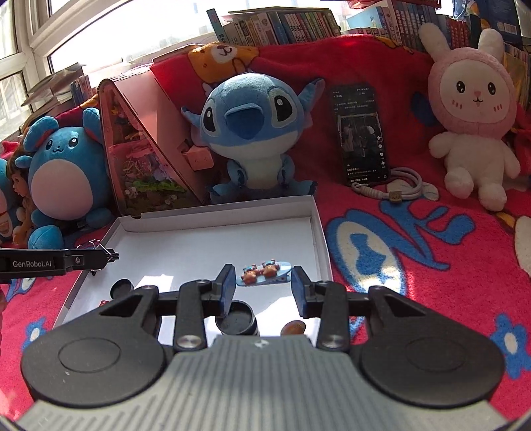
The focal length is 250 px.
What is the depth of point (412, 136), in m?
0.358
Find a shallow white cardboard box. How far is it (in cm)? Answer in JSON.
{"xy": [212, 218], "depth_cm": 33.4}
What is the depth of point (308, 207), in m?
0.314
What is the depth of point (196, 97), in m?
0.388
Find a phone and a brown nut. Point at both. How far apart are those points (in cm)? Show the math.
Phone: at (361, 132), depth ≈ 35.9 cm
Brown nut: at (293, 328), depth ≈ 19.3 cm
Offset across the image ≈ 26.1 cm
Depth offset = 35.9 − 19.3 = 16.6 cm
Straight-line distance = √(offset across the image² + depth offset²) = √(26.1² + 16.6²) = 30.9 cm
